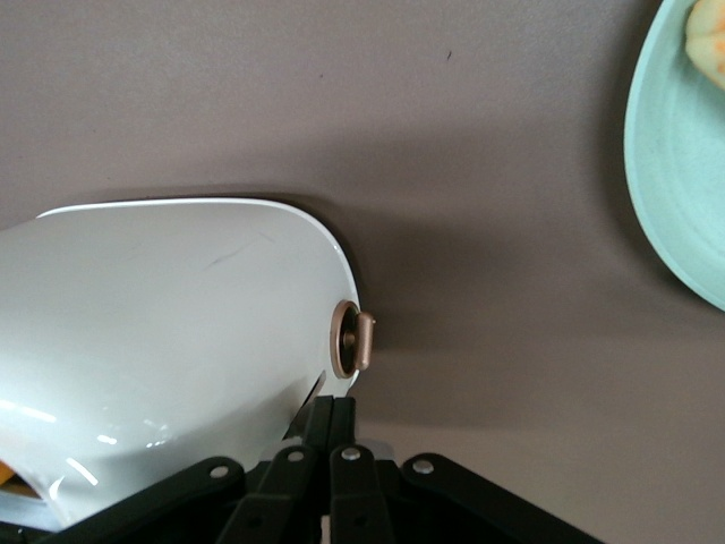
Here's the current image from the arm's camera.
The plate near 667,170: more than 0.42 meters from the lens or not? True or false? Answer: false
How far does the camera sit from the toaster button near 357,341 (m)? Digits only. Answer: 0.220
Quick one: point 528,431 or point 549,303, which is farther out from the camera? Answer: point 528,431
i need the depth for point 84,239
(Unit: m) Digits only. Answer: 0.189
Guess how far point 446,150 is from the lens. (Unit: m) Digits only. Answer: 0.212
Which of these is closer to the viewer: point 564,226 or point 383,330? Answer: point 564,226
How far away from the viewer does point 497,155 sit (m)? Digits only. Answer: 0.207
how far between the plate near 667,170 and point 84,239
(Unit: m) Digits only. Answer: 0.253
